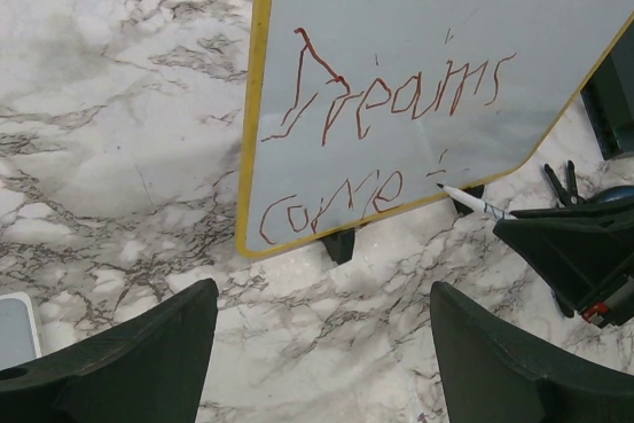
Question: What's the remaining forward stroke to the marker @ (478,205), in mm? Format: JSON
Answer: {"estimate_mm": 158}

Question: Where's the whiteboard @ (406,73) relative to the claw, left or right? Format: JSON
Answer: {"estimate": "right"}

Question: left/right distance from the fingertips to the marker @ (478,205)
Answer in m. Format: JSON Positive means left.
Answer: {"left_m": -0.111}

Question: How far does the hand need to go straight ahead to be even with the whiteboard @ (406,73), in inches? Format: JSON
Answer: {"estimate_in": 5.7}

